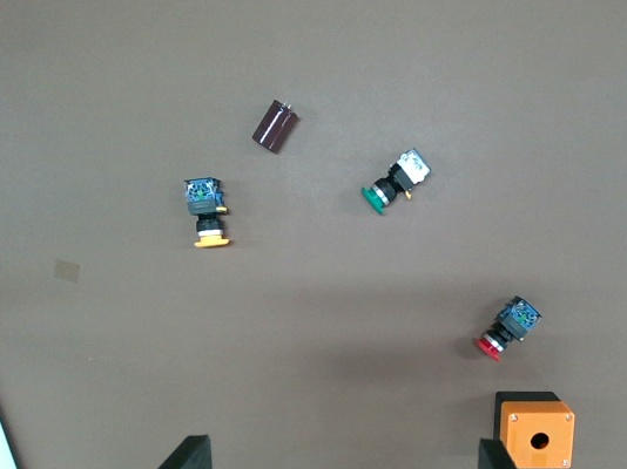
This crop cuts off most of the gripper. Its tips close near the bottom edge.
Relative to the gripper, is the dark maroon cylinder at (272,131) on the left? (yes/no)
yes
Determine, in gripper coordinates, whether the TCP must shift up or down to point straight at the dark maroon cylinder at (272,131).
up
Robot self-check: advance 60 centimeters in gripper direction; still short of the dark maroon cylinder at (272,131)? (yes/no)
no
